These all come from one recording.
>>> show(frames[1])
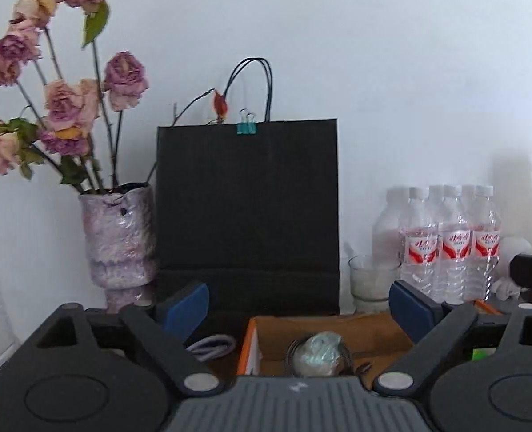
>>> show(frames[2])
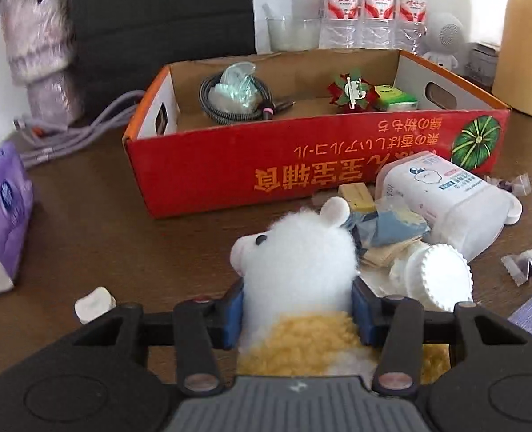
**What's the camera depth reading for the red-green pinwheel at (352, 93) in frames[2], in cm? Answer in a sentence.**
Its depth is about 37.4 cm.

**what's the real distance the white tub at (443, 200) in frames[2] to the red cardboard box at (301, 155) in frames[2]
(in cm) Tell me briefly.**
approx 10.4 cm

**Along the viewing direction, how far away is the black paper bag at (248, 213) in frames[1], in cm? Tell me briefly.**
About 44.4 cm.

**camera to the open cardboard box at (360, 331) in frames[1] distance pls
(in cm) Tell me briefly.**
About 42.0 cm.

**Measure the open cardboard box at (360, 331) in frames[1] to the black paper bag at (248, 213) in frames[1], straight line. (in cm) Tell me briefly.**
roughly 22.1 cm

